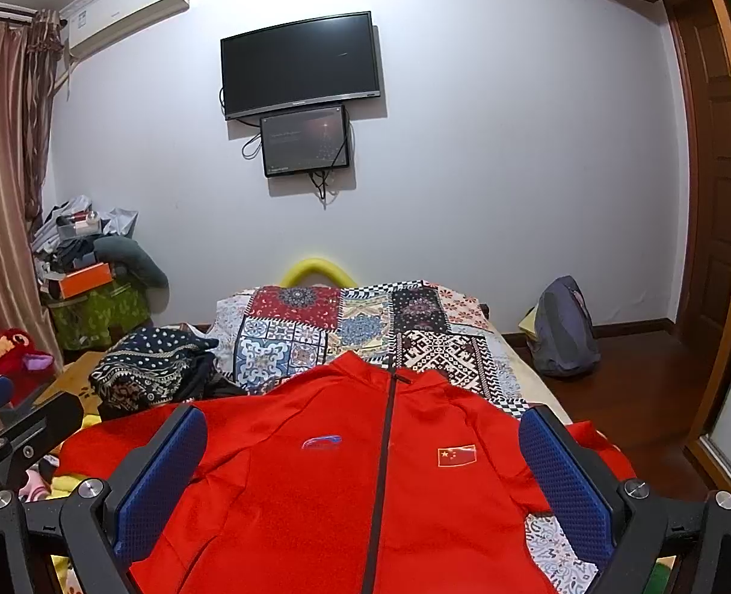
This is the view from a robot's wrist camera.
### is the backpack more distant from the lens than the surface at (x=177, y=270)
If something is missing from the image, reply "NOT_FOUND".
Nope.

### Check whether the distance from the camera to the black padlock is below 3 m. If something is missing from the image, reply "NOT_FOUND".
NOT_FOUND

